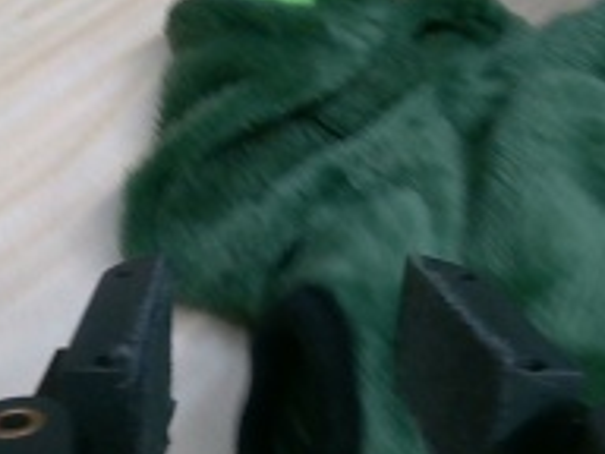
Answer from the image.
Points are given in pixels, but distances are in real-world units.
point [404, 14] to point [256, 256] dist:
0.09 metres
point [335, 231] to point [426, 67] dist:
0.06 metres
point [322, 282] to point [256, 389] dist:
0.03 metres
